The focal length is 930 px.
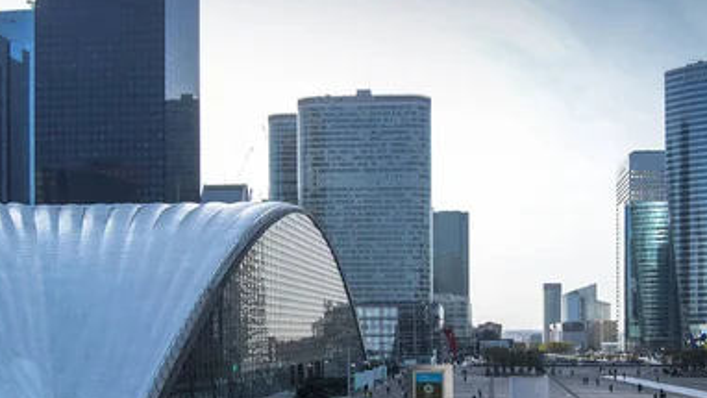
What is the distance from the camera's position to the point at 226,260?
203 feet

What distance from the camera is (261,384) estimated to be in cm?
6809

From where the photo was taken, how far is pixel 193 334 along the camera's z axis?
56071 mm

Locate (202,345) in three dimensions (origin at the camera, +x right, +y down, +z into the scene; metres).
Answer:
(-9.16, 8.94, 57.55)

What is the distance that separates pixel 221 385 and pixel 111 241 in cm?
1226

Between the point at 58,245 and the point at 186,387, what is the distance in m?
14.3

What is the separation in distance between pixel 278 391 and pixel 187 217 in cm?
1525

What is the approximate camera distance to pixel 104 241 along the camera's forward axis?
6311cm

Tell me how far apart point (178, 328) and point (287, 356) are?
2191 cm

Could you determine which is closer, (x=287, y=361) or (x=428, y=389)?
(x=428, y=389)

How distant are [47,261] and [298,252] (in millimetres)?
24314

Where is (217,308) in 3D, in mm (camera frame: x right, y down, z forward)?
(-8556, 6916, 59615)

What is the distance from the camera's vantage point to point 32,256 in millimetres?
60061

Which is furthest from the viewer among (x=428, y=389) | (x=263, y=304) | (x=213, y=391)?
(x=263, y=304)

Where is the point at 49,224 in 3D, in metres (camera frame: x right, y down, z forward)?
(-20.64, 1.80, 65.28)

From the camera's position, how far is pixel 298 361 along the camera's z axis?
79.7 m

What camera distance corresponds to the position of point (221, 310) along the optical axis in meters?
60.2

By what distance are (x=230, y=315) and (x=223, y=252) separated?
13.7 feet

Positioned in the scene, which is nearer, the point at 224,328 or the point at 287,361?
the point at 224,328

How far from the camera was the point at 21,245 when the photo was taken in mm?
60844

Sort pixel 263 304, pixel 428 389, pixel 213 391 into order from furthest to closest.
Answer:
pixel 263 304 → pixel 213 391 → pixel 428 389

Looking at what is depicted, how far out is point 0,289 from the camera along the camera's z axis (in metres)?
55.3

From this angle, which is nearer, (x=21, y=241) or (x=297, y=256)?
(x=21, y=241)
